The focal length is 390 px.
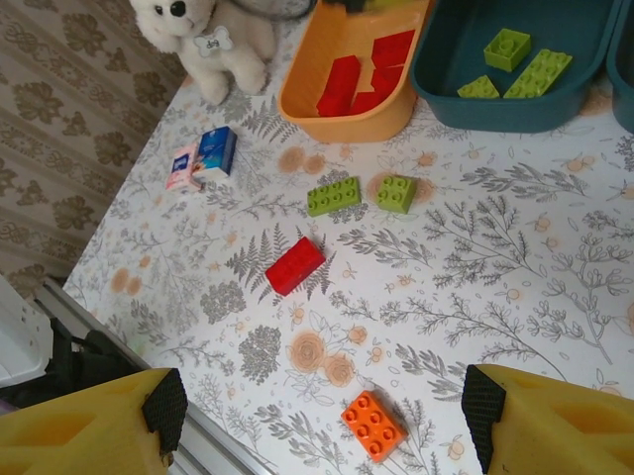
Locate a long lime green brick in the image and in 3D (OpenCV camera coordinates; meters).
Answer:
(333, 196), at (0.015, -0.046, 0.441)

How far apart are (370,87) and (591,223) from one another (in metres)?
0.296

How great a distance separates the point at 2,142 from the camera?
0.605m

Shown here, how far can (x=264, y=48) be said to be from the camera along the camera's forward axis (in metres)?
0.611

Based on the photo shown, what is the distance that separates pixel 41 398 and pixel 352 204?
39.1 cm

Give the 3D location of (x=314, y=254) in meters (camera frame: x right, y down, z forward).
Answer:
(-0.006, 0.019, 0.416)

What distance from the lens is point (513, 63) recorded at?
0.393 metres

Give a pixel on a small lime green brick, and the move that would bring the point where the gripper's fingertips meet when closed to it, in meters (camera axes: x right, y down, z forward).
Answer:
(396, 193), offset (0.077, -0.080, 0.299)

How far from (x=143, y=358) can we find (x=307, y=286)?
257mm

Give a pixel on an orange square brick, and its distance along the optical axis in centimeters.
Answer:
[373, 426], 32.1 centimeters

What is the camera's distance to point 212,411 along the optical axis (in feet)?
1.393

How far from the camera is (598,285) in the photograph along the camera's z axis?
0.299 meters

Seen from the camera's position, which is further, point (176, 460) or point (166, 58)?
point (166, 58)

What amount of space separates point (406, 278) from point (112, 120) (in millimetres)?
644

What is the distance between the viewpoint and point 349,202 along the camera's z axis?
43.2 centimetres

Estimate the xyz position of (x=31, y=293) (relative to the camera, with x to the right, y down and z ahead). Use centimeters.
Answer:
(-52.4, 10.2, 69.4)

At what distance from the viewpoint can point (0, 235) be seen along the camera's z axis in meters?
0.636

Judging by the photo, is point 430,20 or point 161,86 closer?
point 430,20

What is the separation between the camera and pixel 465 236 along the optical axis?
0.365 m

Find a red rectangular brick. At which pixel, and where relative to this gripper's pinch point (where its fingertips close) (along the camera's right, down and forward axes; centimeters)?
(294, 265), offset (-2.9, -0.5, 32.7)

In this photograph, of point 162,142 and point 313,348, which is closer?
point 313,348
